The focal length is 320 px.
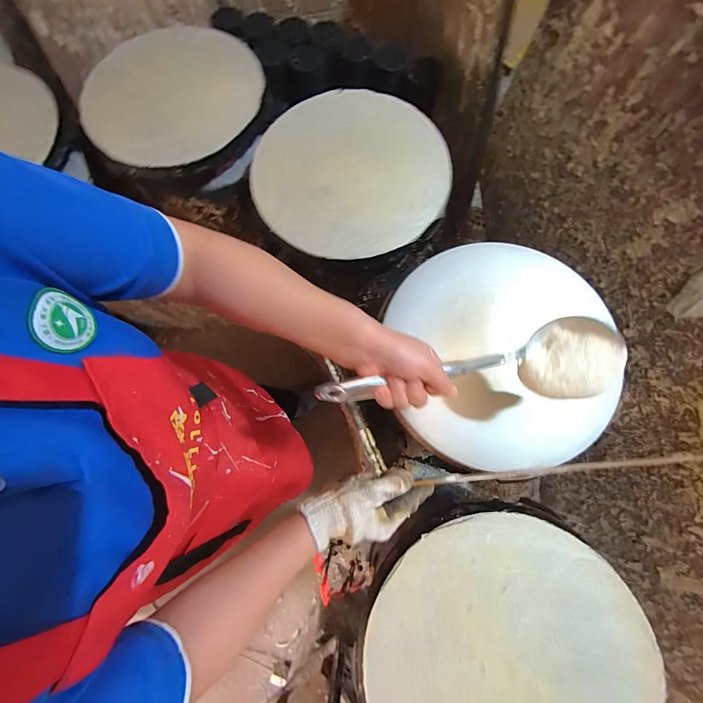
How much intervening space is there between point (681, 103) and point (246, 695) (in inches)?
79.63

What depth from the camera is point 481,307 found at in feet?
1.761

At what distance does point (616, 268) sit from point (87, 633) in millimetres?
974

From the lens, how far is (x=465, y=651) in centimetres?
43.5

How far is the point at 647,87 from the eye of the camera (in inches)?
25.21

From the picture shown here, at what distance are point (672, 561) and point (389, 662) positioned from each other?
0.555 meters

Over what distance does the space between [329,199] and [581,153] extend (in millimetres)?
699

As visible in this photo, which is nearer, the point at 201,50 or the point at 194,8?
the point at 201,50

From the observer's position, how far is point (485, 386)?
506 mm

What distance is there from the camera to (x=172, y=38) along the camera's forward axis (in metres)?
0.741

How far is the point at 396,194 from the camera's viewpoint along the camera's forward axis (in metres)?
0.606

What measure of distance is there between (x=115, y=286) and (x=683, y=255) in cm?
85.0

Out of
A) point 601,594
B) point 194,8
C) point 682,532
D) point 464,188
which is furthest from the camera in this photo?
point 464,188

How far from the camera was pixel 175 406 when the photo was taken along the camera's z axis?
33.1cm

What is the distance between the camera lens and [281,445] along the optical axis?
2.377ft

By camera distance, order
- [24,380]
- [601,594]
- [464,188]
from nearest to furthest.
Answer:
[24,380] → [601,594] → [464,188]

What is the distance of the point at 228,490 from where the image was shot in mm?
484

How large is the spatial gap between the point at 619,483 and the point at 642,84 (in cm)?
83.5

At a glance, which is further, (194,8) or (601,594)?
(194,8)

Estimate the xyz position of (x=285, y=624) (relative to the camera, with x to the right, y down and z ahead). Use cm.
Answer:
(-25.7, 106.3, 125.7)

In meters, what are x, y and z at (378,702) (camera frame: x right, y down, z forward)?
(0.037, 0.482, 0.443)

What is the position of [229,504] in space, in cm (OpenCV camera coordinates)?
(-18.9, 23.7, 50.2)

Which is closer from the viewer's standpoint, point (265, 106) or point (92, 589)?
point (92, 589)
